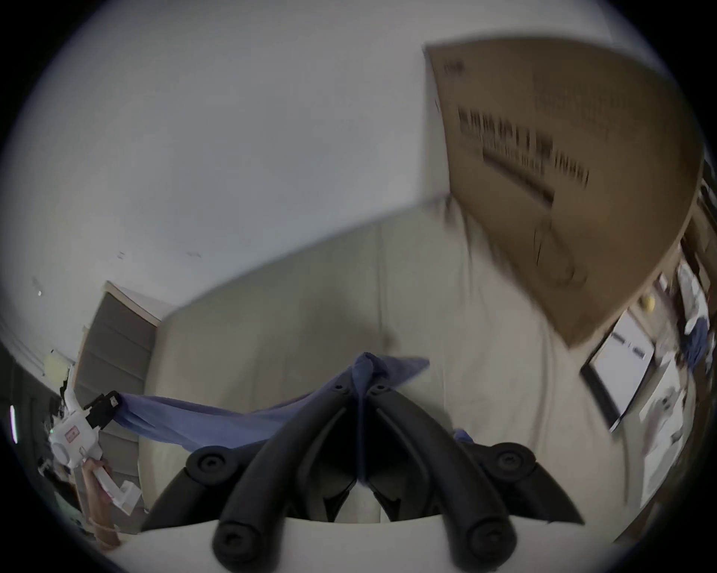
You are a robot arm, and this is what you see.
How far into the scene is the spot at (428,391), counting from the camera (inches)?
12.1 inches
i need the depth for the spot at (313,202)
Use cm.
59.2 centimetres
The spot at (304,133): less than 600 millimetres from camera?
yes
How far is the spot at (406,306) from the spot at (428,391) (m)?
0.171 metres
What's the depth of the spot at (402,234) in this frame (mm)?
542 millimetres
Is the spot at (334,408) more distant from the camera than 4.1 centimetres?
yes
